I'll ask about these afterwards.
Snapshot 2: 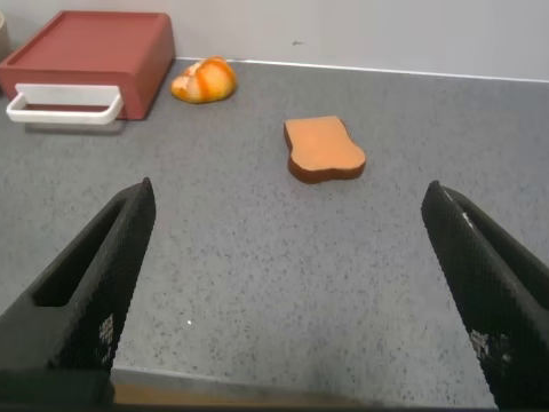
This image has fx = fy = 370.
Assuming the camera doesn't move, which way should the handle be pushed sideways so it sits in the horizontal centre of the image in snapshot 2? Right.
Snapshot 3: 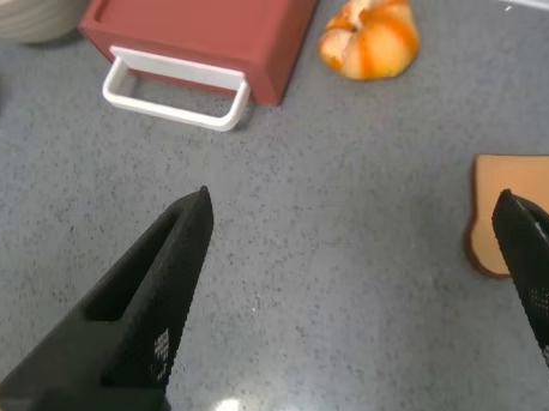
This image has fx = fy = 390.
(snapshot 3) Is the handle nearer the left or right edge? Left.
